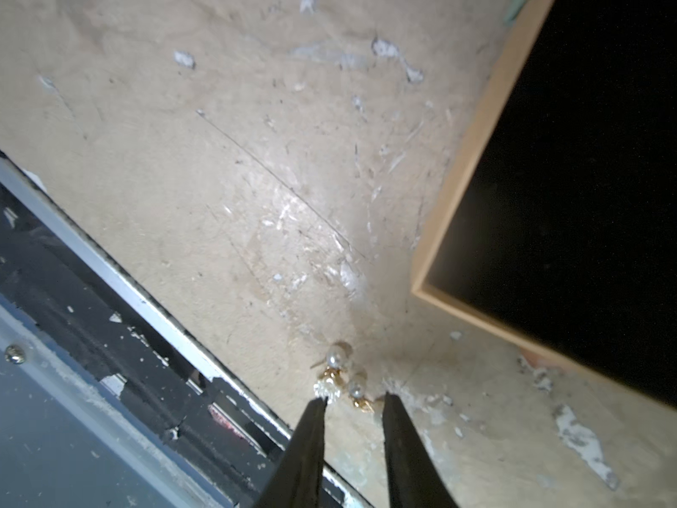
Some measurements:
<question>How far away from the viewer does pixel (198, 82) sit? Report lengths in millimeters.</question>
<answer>About 101mm.</answer>
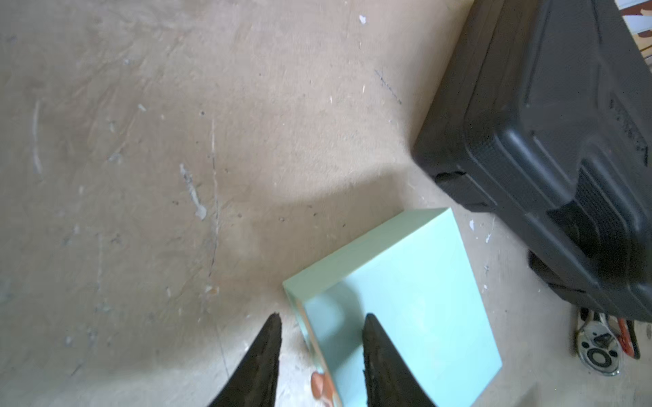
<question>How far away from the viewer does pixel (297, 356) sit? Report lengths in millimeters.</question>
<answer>About 121mm.</answer>
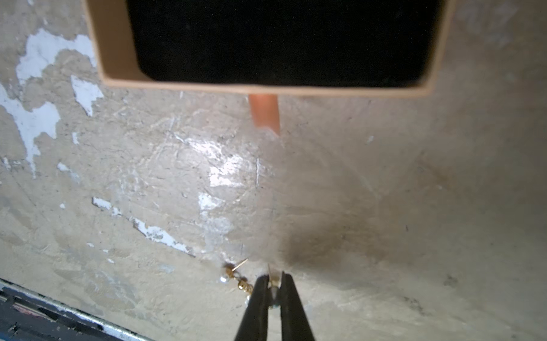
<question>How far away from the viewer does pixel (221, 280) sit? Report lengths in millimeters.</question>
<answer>About 122mm.</answer>
